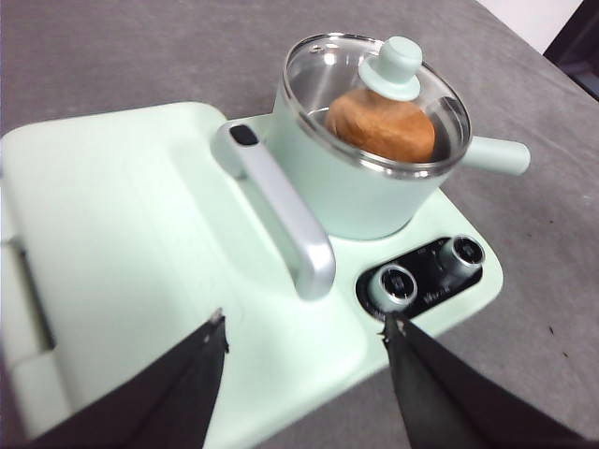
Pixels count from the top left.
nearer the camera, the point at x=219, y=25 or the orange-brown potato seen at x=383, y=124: the orange-brown potato seen at x=383, y=124
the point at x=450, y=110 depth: 36.2 cm
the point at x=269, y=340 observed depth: 25.4 cm
